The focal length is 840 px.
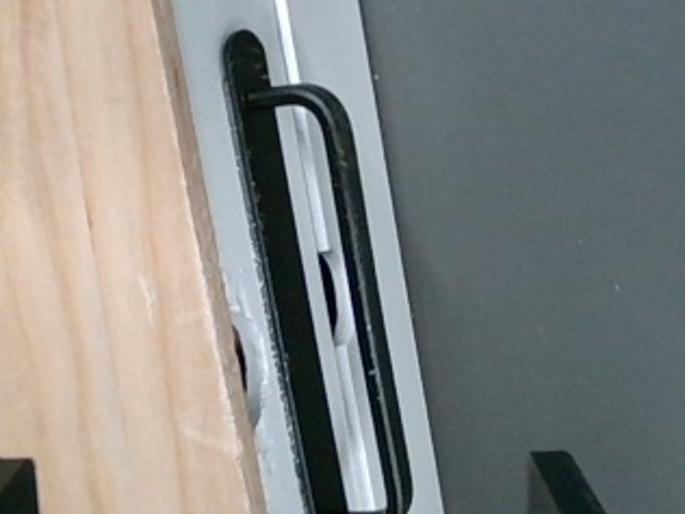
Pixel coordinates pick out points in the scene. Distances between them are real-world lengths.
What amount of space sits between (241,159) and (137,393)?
0.081 m

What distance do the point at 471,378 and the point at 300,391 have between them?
0.176m

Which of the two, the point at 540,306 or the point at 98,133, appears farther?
the point at 540,306

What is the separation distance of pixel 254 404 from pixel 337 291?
7.6 cm

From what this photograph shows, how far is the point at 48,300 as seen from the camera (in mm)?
266

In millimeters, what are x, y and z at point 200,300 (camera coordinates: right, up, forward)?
(-42, -12, 249)

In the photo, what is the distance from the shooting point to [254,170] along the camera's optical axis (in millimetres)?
278

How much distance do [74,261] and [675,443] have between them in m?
0.317

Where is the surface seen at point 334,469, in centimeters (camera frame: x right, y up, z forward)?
(-0.3, -7.8, 31.7)

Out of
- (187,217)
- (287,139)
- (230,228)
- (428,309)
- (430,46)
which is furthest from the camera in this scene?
(428,309)

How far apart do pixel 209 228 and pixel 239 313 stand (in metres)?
0.032

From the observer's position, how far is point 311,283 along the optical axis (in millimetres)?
321

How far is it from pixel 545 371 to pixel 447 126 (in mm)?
137

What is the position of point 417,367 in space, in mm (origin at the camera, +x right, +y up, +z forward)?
(39, -58, 452)

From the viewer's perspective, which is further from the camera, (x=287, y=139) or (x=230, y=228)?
(x=287, y=139)

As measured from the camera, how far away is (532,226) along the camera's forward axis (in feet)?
1.400

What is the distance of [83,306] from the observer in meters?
0.262

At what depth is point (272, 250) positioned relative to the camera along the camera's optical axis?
28.8 cm

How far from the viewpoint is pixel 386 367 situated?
0.316 meters

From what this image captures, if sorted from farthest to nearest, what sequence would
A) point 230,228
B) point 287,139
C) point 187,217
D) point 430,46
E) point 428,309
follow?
1. point 428,309
2. point 430,46
3. point 287,139
4. point 230,228
5. point 187,217

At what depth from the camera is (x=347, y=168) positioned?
284mm

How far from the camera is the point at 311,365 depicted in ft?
1.009

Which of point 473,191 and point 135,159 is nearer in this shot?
point 135,159
